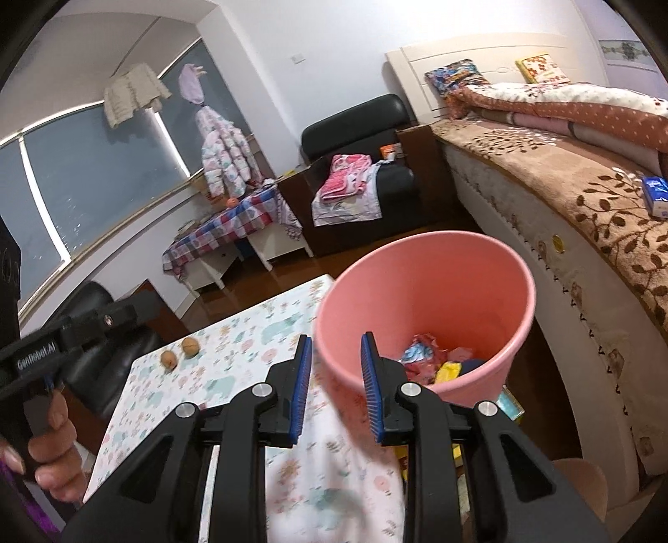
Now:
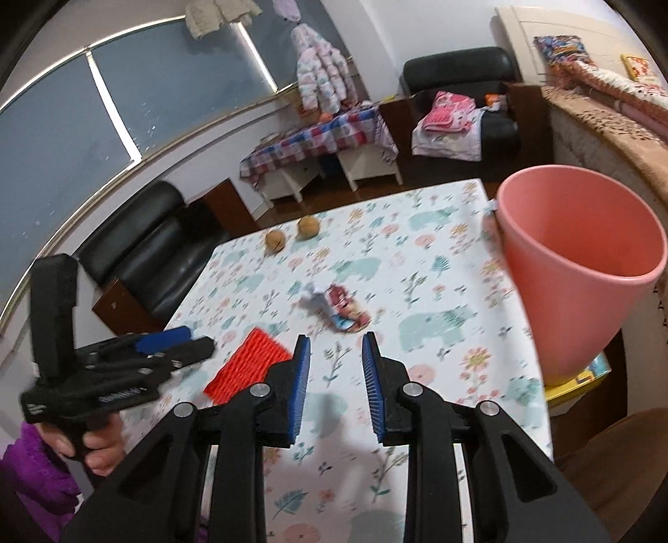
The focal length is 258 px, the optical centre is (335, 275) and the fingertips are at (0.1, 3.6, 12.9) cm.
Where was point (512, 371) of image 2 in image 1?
[313, 483]
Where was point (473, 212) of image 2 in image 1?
[311, 318]
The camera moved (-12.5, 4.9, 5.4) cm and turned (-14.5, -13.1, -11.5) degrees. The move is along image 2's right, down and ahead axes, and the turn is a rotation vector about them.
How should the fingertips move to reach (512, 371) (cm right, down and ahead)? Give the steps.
Same point in image 1: (313, 483)
Lens distortion: too large to triangulate
Estimated depth ≈ 13.4 cm
Right of the camera ≈ 11.9 cm
Down from the camera ≈ 6.5 cm
From the fingertips = (right, down, depth) − fingertips = (11.9, 6.5, 13.4) − (0.1, 3.6, 12.9) = (11.8, 2.9, 0.5) cm
Between the fingers? no
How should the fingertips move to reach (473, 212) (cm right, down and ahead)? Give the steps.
Same point in image 1: (311, 318)
Lens distortion: too large to triangulate
Estimated depth ≈ 27.4 cm
Right of the camera ≈ 16.7 cm
Down from the camera ≈ -7.7 cm
From the fingertips = (right, down, depth) − fingertips = (16.7, -7.7, 27.4) − (0.1, 3.6, 12.9) = (16.6, -11.3, 14.5) cm
Between the fingers? no
